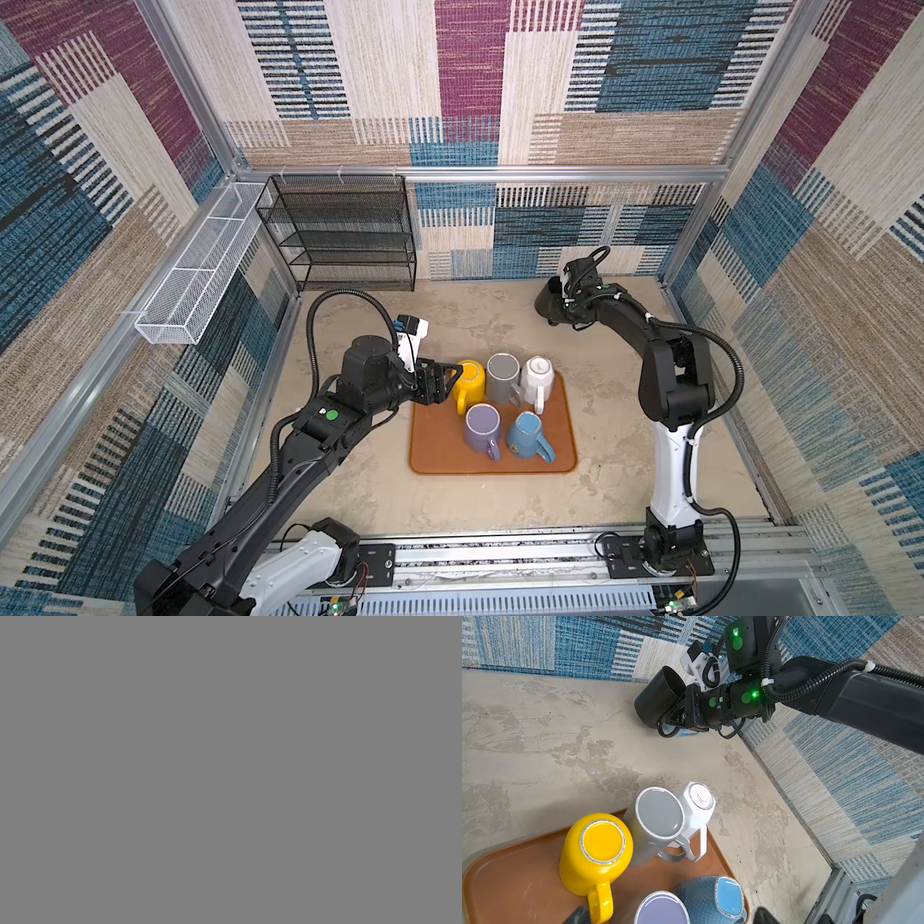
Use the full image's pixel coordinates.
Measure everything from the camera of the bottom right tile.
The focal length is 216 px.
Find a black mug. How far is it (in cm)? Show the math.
Pixel: (659, 698)
Endpoints: (641, 719), (677, 673)
Size in pixels = sqrt((677 - 641)**2 + (719 - 673)**2) = 58 px
Physical size ~ 12.9 cm
Distance from the camera = focal length * physical size / size in pixels = 216 * 12.9 / 58 = 48.0 cm
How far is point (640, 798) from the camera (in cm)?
28.9
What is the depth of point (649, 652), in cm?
60.0
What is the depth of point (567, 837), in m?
0.248
